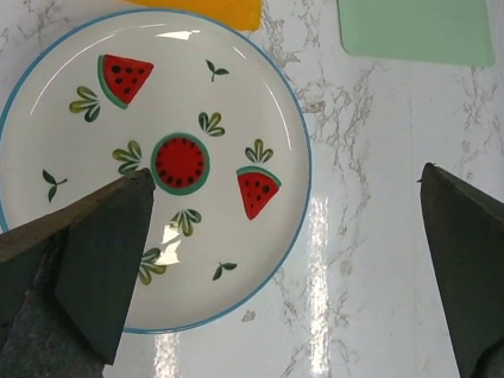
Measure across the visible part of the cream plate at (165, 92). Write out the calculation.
Actual span ≈ 20.6 cm
Edge pixels: (36, 61), (282, 262)
Apparent span = √((282 − 36)² + (262 − 61)²) = 318 px
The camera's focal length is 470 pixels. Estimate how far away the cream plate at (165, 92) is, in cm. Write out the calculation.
Depth = focal length × actual span ÷ apparent span = 470 × 20.6 ÷ 318 = 30.4 cm
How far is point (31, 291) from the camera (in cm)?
8.0
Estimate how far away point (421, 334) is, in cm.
41.8
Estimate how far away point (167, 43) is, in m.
0.320
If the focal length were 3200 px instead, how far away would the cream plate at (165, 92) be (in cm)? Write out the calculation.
Depth = focal length × actual span ÷ apparent span = 3200 × 20.6 ÷ 318 = 207.3 cm
